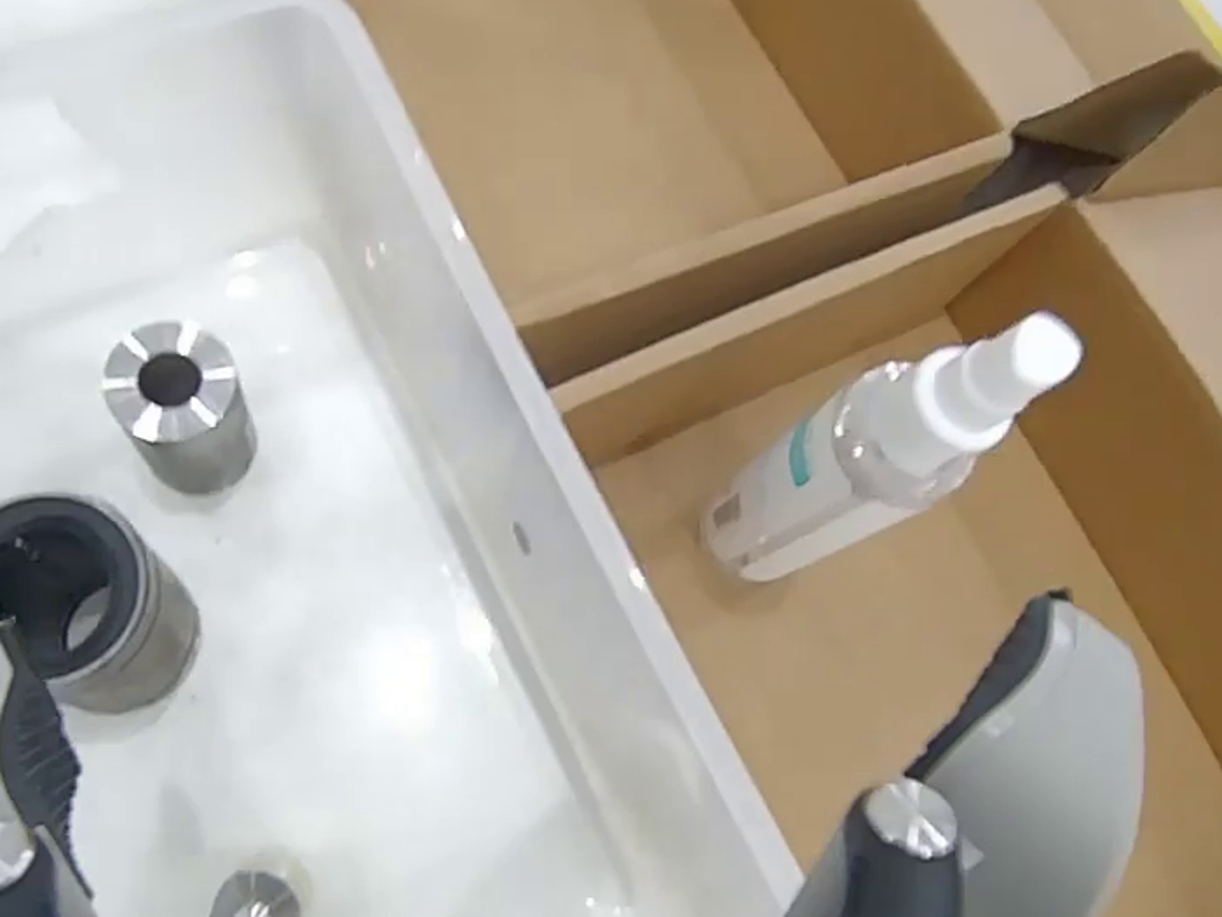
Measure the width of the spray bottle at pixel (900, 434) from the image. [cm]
3.6 cm.
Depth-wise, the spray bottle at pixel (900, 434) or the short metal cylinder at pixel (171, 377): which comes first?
The spray bottle.
